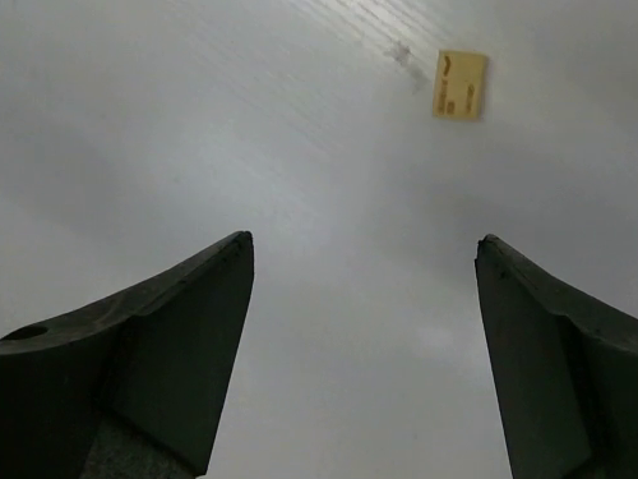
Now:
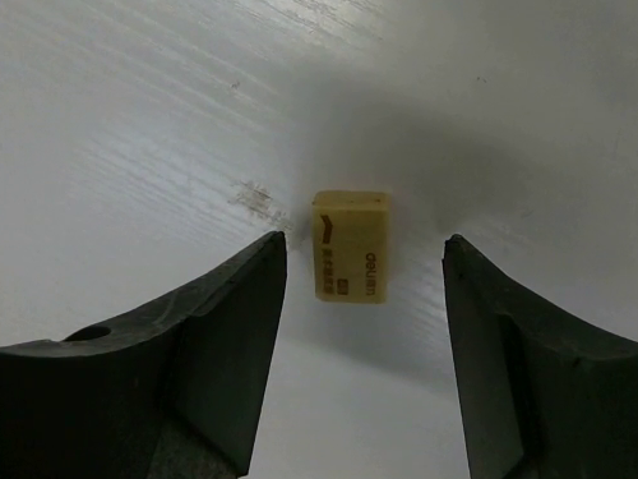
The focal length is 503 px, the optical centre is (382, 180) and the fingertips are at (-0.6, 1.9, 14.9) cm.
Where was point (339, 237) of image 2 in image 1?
[453, 71]
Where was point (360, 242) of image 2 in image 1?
[466, 75]
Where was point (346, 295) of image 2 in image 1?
[452, 114]
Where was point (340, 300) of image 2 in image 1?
[447, 118]
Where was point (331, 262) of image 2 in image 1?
[445, 89]
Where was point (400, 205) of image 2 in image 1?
[493, 64]
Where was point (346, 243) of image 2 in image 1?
[457, 76]
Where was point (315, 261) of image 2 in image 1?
[435, 90]
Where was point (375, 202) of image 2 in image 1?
[478, 55]
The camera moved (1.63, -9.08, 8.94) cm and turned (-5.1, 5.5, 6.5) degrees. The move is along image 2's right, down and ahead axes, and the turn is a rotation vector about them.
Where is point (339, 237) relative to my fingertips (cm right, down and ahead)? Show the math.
Same point in image 1: (453, 71)
Lens distortion: small
Corrected for the turn = (453, 71) rotated by (5.1, -5.5, -6.5) degrees = (390, 19)
Parallax in y = 19 − 237 = -218 px
Pixels from centre = 19 − 180 = -161 px
Depth = (focal length × move down − pixels from centre × move ahead) / parallax = (503 × (-9.08) − (-161) × 8.94) / (-218) = (-4567.24 − (-1439.34)) / (-218) = -3127.9 / (-218) = 14.3 cm
Right of the camera = (x − centre x) × depth / focal length = (339 − 382) × 14.3 / 503 = -1.2 cm
Down from the camera = (y − centre y) × depth / focal length = (237 − 180) × 14.3 / 503 = 1.6 cm
Offset = (right, down, depth) − fingertips = (-1.2, 1.6, 14.3) − (-0.6, 1.9, 14.9) = (-0.6, -0.3, -0.6) cm
Would the fingertips close on that exact spot? yes
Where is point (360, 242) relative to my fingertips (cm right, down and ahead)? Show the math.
Same point in image 1: (466, 75)
Lens distortion: small
Corrected for the turn = (466, 75) rotated by (5.1, -5.5, -6.5) degrees = (403, 22)
Parallax in y = 22 − 242 = -220 px
Pixels from centre = 22 − 180 = -158 px
Depth = (focal length × move down − pixels from centre × move ahead) / parallax = (503 × (-9.08) − (-158) × 8.94) / (-220) = (-4567.24 − (-1412.52)) / (-220) = -3154.72 / (-220) = 14.3 cm
Right of the camera = (x − centre x) × depth / focal length = (360 − 382) × 14.3 / 503 = -0.6 cm
Down from the camera = (y − centre y) × depth / focal length = (242 − 180) × 14.3 / 503 = 1.8 cm
Offset = (right, down, depth) − fingertips = (-0.6, 1.8, 14.3) − (-0.6, 1.9, 14.9) = (0.0, -0.1, -0.6) cm
Would the fingertips close on that exact spot? yes
